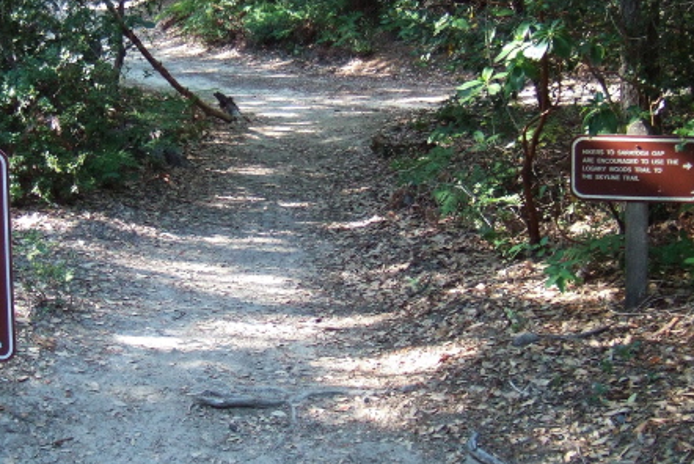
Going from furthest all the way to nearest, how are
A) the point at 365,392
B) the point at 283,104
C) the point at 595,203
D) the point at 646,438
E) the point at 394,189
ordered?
the point at 283,104
the point at 394,189
the point at 595,203
the point at 365,392
the point at 646,438

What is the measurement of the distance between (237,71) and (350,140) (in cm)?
936

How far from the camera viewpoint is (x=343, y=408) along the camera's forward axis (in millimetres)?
6947

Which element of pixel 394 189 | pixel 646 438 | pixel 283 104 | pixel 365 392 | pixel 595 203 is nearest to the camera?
pixel 646 438

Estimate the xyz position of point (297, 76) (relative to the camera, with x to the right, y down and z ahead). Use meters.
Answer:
(-1.16, -3.56, 24.32)

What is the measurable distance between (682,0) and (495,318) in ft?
9.19

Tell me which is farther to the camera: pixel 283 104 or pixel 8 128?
pixel 283 104

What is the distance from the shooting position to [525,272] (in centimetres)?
914

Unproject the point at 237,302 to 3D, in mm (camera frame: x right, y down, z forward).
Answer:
(-960, 621, 9145)

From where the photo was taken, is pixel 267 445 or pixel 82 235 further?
pixel 82 235

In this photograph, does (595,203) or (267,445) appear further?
(595,203)

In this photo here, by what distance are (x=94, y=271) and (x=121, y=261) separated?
0.51 metres

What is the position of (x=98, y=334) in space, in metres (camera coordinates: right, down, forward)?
(-1.96, 0.80, 8.05)

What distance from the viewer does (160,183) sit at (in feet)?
43.5

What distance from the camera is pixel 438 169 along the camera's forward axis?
10.1 metres

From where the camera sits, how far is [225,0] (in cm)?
2892

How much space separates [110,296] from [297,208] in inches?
163

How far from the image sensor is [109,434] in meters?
6.40

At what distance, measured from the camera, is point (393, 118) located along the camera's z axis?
1800 cm

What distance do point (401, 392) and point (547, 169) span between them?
4.37 meters

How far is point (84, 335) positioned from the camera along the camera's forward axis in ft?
26.1

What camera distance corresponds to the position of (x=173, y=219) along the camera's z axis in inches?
469

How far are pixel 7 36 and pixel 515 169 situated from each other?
583 centimetres
